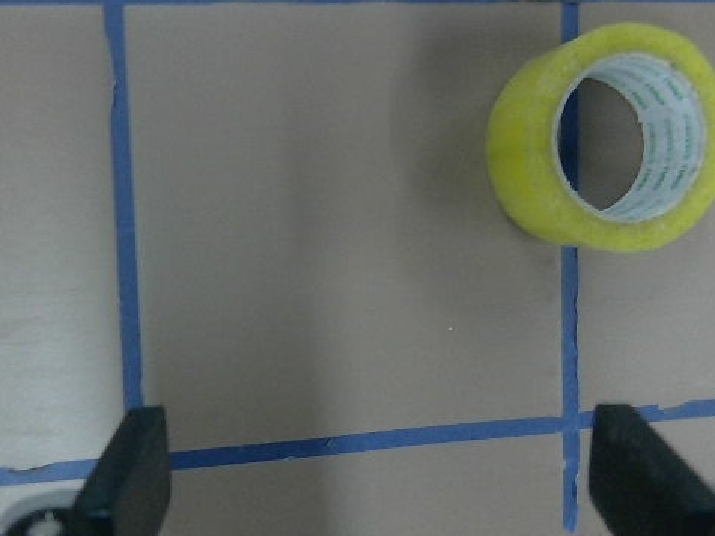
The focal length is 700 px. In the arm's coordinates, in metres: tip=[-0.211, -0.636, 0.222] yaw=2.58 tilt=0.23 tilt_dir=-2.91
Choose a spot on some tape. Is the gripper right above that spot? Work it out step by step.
Tape: at (673, 92)
Where the gripper would land: (292, 309)
Gap right in the image ≈ 0.192 m
Gap up in the image ≈ 0.109 m
Image right, in the arm's axes = (cos(yaw), sin(yaw)) = (cos(2.58), sin(2.58)) = (-0.846, 0.533)
Image up, in the arm's axes = (-sin(yaw), cos(yaw)) = (-0.533, -0.846)
Move = gap right × image right + gap up × image up = 0.192 × (-0.846, 0.533) + 0.109 × (-0.533, -0.846) = (-0.221, 0.010) m
New position = tip + move = (-0.211, -0.636) + (-0.221, 0.010) = (-0.432, -0.626) m
Distance to move = √((-0.221)² + 0.010²) = 0.221 m
Lined up (within 0.02 m)? 0.221 ≥ 0.02, so no
